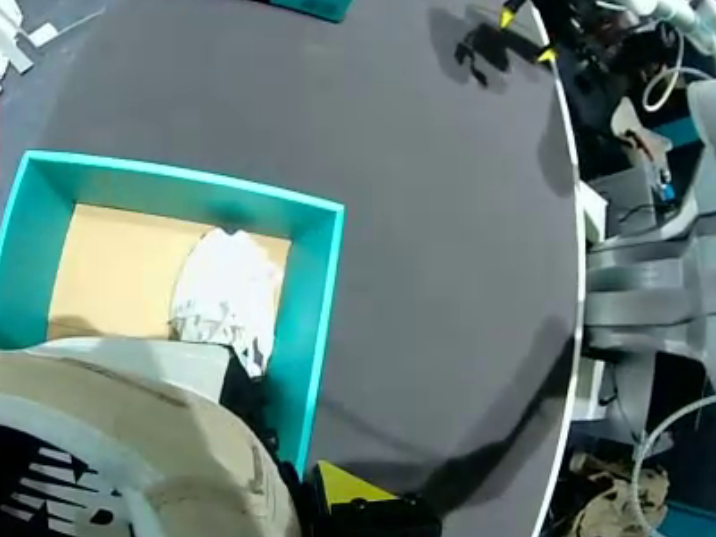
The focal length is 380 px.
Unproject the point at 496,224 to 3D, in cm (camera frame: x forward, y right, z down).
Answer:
(62.8, 24.1, -8.1)

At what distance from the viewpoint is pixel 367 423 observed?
47.5cm

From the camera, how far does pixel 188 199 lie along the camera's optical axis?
33.7 centimetres

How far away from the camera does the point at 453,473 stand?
0.53 meters

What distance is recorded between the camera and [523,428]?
2.008 feet

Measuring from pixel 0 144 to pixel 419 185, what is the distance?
0.60 m

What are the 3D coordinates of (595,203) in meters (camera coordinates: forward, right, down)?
(1.228, 0.907, -0.279)

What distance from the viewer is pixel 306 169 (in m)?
0.49

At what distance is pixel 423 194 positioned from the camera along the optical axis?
0.56 metres

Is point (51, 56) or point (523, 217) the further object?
point (523, 217)

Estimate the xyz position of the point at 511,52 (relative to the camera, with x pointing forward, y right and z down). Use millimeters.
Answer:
(768, 388, -536)

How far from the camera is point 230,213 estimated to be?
1.229ft

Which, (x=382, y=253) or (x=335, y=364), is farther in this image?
(x=382, y=253)

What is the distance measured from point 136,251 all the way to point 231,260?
0.410ft

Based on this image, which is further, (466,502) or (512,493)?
(512,493)

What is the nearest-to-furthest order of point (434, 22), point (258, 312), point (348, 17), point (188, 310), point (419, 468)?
point (188, 310) → point (258, 312) → point (419, 468) → point (348, 17) → point (434, 22)

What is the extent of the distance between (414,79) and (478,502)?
73.6 centimetres

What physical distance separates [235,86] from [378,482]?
58.3 centimetres

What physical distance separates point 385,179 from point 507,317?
307 mm

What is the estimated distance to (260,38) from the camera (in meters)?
0.49

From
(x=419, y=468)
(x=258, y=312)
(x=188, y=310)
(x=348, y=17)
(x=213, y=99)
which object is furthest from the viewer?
(x=348, y=17)

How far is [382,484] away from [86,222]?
516 millimetres

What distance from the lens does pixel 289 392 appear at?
1.125ft
